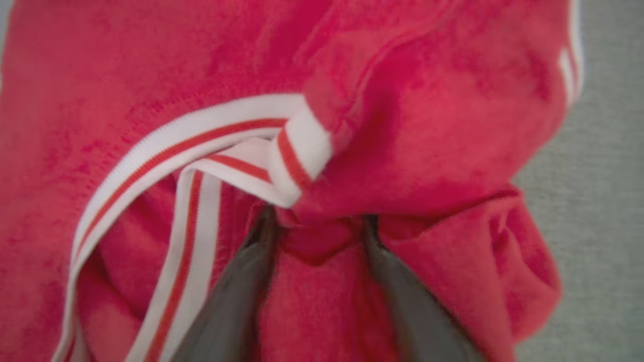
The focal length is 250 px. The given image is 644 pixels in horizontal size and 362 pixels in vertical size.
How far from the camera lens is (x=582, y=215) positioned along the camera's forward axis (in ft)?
0.34

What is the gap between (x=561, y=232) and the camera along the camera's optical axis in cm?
10.3

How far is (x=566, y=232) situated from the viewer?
102 millimetres

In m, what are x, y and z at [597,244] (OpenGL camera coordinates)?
(0.119, -0.030, -0.100)

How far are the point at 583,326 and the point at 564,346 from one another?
0.01m

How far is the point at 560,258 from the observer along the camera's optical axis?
10.1 cm

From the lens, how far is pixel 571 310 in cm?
9.6

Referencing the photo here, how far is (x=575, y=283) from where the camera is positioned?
9.8cm

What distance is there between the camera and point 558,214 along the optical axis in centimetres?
10.4

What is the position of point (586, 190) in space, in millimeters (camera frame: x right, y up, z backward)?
(119, -8, -105)

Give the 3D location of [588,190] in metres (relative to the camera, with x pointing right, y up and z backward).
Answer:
(0.119, -0.008, -0.105)

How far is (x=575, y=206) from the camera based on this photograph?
0.10 m

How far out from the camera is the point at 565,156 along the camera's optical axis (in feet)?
0.36
